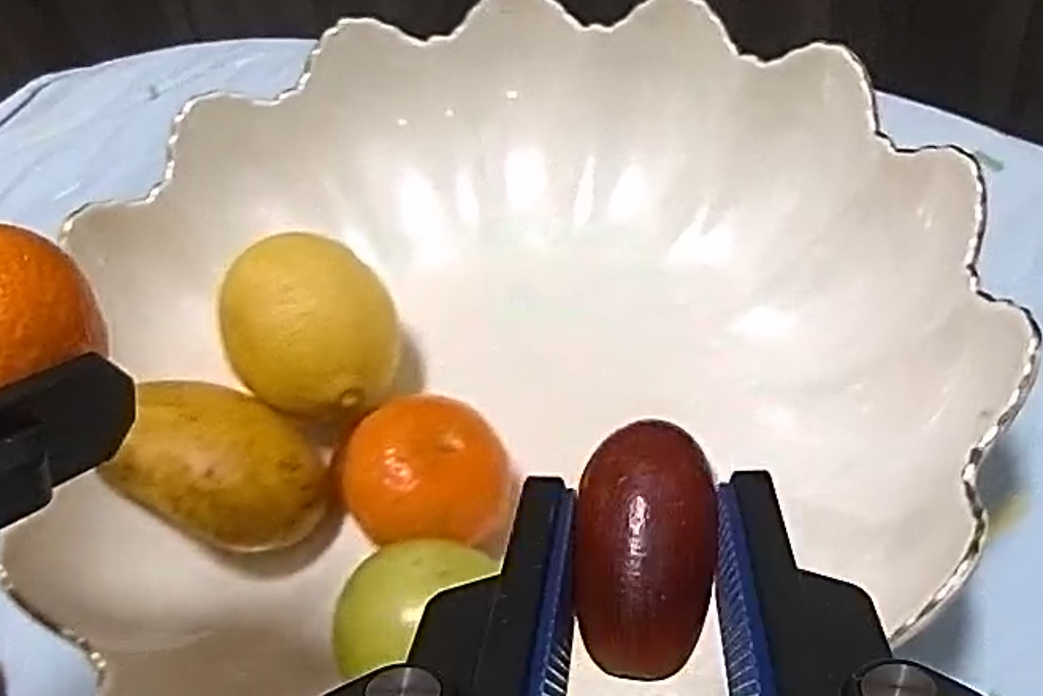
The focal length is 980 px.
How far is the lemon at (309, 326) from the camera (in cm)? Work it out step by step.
True size ≈ 5.5 cm
Edge pixels: (309, 233), (309, 420)
Size in pixels = 420 - 233 = 187 px
Depth = focal length × true size / size in pixels = 980 × 5.5 / 187 = 28.8 cm
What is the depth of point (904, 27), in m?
0.646
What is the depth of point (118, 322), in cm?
28.0
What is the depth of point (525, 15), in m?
0.347
